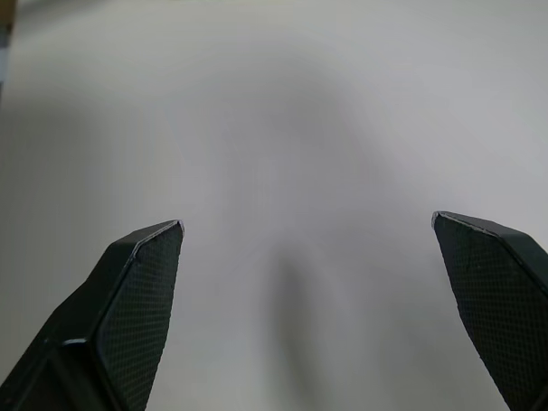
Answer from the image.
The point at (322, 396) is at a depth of 128 mm.
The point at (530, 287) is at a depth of 62 mm.
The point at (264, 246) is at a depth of 172 mm.
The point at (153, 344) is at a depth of 74 mm.
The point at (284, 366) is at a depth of 136 mm.
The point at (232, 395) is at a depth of 127 mm.
